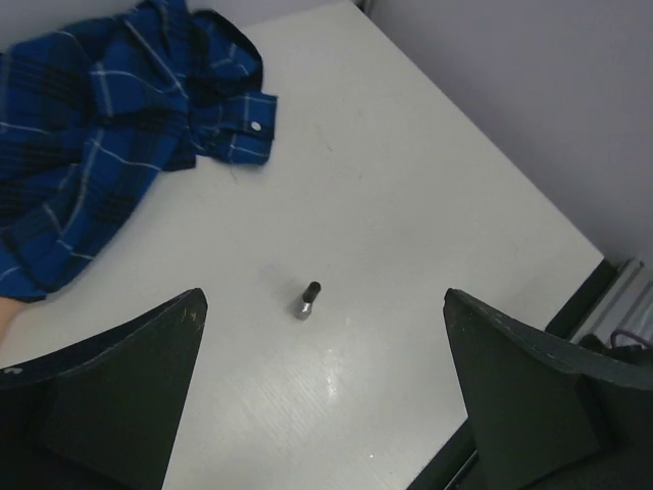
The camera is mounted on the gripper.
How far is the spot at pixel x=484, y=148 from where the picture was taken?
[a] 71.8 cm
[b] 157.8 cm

a

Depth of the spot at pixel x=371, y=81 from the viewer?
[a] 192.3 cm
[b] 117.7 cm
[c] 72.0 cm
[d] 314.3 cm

c

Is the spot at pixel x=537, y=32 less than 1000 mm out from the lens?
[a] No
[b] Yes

b

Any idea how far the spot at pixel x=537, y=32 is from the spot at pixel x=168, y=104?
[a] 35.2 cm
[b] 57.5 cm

b

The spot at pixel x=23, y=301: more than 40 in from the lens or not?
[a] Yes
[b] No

b

